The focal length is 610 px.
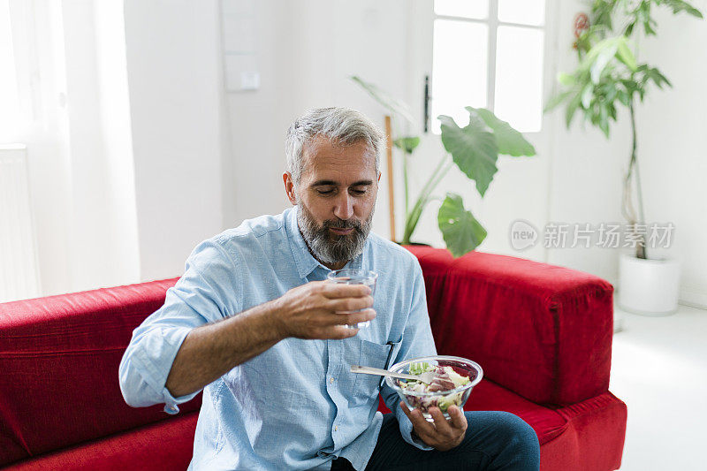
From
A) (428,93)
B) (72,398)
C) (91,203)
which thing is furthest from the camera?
(428,93)

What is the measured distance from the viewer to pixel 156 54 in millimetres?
2387

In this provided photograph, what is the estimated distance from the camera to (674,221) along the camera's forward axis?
3.86 metres

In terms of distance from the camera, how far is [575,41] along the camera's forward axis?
3.66 meters

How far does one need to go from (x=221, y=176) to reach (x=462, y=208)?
1124 millimetres

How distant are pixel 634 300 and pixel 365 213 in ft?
9.87

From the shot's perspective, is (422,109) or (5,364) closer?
(5,364)

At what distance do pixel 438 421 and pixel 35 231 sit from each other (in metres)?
2.03

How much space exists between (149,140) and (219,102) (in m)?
0.39

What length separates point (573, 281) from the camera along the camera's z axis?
1.64m

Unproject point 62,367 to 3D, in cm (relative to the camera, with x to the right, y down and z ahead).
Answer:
(-65, 29, 137)

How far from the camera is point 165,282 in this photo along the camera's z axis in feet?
5.37

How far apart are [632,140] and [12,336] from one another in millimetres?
3824

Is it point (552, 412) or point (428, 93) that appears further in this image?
point (428, 93)

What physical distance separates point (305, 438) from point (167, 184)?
1594mm

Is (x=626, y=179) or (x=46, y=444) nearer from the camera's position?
(x=46, y=444)

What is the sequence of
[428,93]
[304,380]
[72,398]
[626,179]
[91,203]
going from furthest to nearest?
[626,179] → [428,93] → [91,203] → [72,398] → [304,380]

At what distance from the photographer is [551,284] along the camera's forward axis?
63.9 inches

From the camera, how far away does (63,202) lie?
2.62m

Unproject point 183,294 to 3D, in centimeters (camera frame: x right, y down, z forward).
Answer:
(-28, 10, 102)

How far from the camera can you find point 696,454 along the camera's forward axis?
6.86ft

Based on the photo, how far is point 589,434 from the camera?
161cm

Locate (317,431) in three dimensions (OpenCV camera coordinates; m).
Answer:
(-0.07, 0.38, 1.17)
